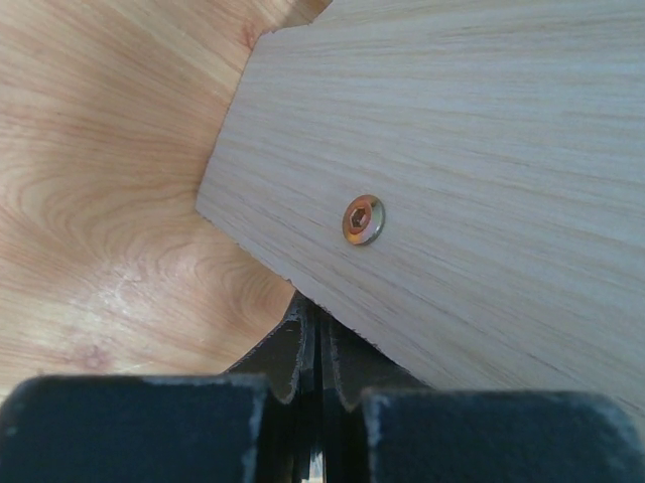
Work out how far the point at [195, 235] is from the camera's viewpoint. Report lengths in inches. 7.2
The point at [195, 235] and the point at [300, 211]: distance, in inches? 3.1
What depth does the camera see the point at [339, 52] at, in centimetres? 12.7
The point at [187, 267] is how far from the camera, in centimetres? 18.4
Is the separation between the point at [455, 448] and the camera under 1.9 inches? yes
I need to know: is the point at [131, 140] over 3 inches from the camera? yes
